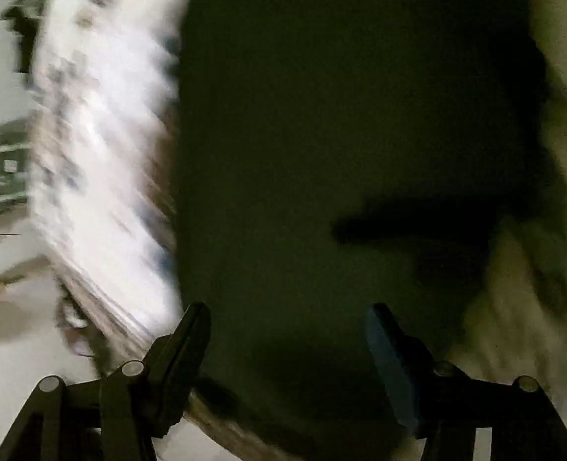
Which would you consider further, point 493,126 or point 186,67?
point 186,67

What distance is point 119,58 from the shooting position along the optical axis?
178mm

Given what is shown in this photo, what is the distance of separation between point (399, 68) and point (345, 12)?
0.03 meters

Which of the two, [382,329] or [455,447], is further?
[382,329]

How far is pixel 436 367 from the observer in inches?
2.86

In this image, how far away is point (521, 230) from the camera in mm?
83

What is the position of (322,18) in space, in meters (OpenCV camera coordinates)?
(0.015, -0.085, 0.101)

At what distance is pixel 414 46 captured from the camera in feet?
0.28

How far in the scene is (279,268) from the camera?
0.16m

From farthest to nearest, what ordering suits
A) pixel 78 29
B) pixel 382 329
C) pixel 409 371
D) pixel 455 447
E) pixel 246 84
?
pixel 78 29
pixel 246 84
pixel 382 329
pixel 409 371
pixel 455 447

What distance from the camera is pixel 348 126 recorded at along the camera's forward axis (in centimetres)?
11.3

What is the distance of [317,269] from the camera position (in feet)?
0.48

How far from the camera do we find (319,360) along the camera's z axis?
0.17 meters

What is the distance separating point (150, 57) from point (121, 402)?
0.628 feet

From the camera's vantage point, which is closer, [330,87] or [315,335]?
[330,87]

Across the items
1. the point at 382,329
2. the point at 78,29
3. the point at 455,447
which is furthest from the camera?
the point at 78,29

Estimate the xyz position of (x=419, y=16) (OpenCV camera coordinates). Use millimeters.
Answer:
(48, -76, 81)

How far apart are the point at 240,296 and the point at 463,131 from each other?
0.15 m

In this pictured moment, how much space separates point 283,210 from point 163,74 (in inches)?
4.52

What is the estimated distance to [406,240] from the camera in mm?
115

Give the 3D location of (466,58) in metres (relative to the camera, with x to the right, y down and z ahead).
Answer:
(0.062, -0.058, 0.077)

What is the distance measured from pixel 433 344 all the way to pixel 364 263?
5.1cm

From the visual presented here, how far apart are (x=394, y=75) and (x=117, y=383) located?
131mm
